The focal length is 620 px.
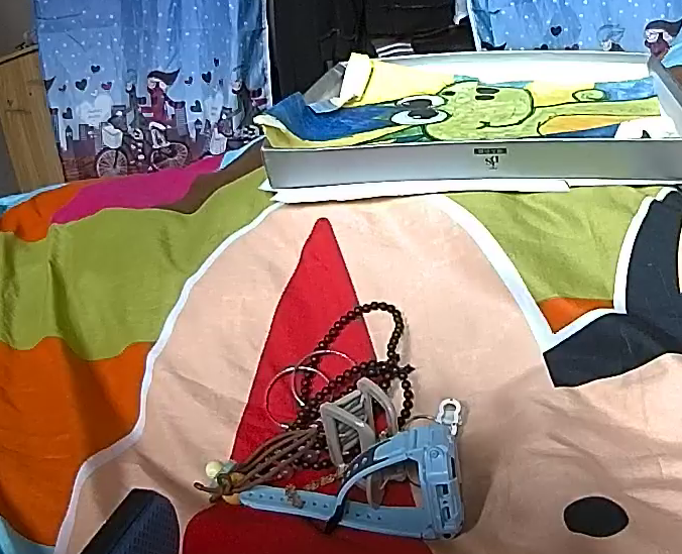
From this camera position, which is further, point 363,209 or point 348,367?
point 363,209

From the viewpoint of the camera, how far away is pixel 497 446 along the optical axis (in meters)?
0.327

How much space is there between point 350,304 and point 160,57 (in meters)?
1.062

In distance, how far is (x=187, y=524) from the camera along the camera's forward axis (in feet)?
0.940

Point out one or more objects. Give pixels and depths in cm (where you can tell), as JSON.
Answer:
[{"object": "light blue watch", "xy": [420, 486]}, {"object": "dark beaded necklace", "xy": [375, 338]}, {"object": "shallow grey tray", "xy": [479, 159], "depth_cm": 44.1}, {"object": "cartoon-print cloth", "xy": [490, 104], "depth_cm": 58.3}]

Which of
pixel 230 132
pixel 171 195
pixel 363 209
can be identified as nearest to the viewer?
pixel 363 209

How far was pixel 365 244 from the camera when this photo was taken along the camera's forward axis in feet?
1.499

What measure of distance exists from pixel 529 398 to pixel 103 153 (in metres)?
1.332

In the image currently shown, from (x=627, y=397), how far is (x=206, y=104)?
1168 millimetres

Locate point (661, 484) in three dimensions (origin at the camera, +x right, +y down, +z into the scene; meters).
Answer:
(0.158, 0.104, 0.268)

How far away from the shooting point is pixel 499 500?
28.7 cm

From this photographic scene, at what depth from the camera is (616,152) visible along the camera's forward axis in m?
0.409

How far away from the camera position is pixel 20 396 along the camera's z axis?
415mm

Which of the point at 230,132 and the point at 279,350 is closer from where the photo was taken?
the point at 279,350

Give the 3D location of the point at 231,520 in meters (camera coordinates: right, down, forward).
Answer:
(-0.058, 0.121, 0.295)

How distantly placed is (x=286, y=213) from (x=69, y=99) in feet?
3.687

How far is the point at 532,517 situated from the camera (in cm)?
26.3

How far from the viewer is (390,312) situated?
1.386 ft
